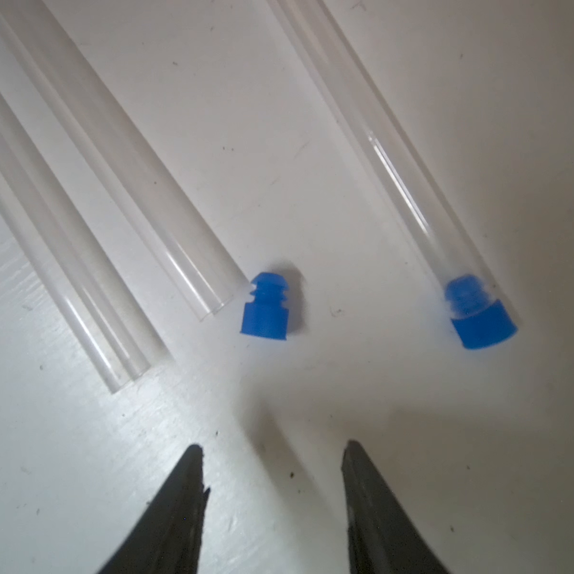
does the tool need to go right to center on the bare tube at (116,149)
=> no
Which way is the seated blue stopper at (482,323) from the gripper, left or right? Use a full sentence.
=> Relative to my fingers, the seated blue stopper at (482,323) is on my right.
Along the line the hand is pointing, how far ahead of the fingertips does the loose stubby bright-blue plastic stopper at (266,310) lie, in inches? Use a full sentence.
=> For the fingertips to be even with the loose stubby bright-blue plastic stopper at (266,310), the arm must advance 1.2 in.
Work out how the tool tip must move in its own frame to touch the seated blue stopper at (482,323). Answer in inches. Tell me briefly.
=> It's 2.8 in right, 1.1 in up and 1.2 in forward.
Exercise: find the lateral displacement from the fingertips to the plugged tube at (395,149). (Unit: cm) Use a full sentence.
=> Lining my fingers up with the plugged tube at (395,149) takes a sideways move of 4.7 cm right.
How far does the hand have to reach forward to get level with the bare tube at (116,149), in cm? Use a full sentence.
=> Along the gripper's pointing direction, the bare tube at (116,149) lies ahead of the fingertips by 6.7 cm.
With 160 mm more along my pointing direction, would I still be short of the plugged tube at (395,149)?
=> no
